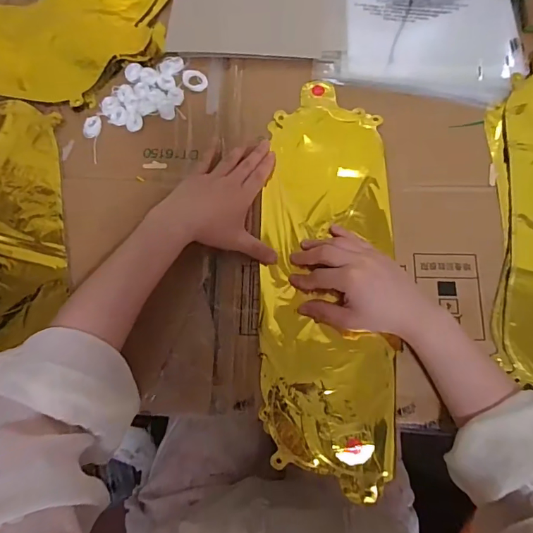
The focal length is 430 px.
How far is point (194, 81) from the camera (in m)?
0.511
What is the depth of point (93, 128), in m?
0.495
